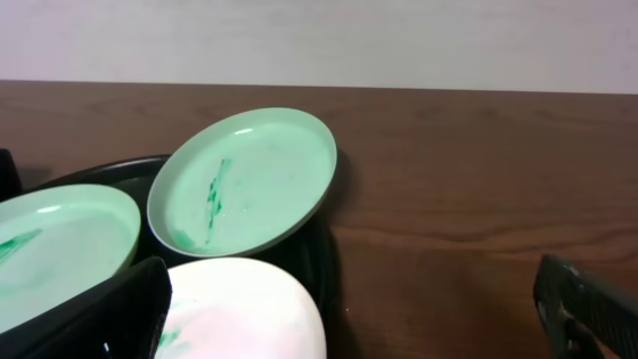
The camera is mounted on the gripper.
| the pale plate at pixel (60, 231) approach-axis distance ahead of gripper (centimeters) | 20.4 |
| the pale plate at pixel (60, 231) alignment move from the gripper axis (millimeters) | 265 left and 137 down |
